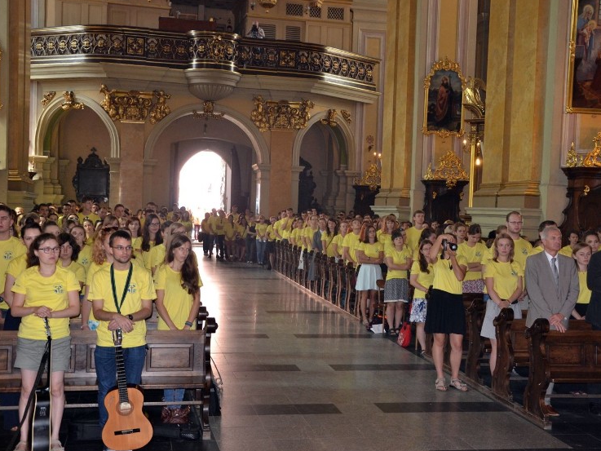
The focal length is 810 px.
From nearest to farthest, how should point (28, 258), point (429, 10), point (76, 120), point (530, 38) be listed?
1. point (28, 258)
2. point (530, 38)
3. point (429, 10)
4. point (76, 120)

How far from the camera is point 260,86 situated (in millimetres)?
27613

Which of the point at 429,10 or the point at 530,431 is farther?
the point at 429,10

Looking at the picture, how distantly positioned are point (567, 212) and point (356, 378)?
5.28 meters

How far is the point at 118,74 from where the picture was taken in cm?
2598

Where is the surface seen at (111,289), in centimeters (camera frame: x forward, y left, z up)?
(632, 146, -49)

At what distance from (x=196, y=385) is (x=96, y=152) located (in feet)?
81.2

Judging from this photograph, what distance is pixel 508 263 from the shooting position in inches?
341

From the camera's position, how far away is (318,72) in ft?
89.0

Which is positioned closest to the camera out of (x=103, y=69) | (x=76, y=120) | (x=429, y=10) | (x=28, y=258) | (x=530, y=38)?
(x=28, y=258)

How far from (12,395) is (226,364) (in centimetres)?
307

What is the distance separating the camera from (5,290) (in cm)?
685

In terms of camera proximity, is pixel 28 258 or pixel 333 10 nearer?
pixel 28 258

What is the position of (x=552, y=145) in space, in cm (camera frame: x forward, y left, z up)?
(1268, -395, 125)

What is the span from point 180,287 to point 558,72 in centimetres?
791

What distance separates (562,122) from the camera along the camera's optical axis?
12.7 m

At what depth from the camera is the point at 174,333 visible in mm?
7070

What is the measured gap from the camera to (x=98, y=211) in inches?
794

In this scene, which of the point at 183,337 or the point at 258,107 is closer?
the point at 183,337

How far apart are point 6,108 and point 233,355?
10957 millimetres

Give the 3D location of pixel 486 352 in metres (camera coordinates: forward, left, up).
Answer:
(10.36, -2.38, -1.63)

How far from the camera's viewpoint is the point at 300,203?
31.6 metres

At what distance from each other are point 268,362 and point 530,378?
135 inches
